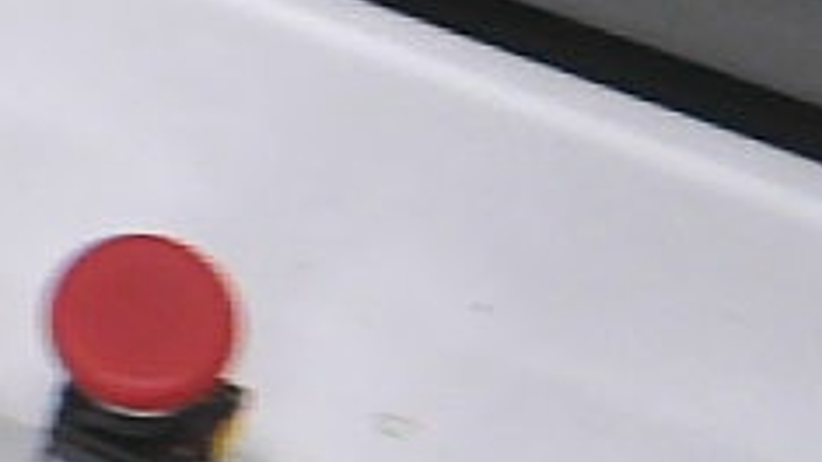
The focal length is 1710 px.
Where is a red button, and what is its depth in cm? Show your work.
Location: (138, 306)
Edge pixels: (50, 323), (236, 323)
Apparent span = 236 - 50 = 186 px
Actual span ≈ 3.5 cm
Distance from the camera = focal length × actual span / apparent span = 1710 × 3.5 / 186 = 32.2 cm
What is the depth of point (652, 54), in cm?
46.0
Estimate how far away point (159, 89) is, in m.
0.441
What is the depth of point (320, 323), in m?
0.411
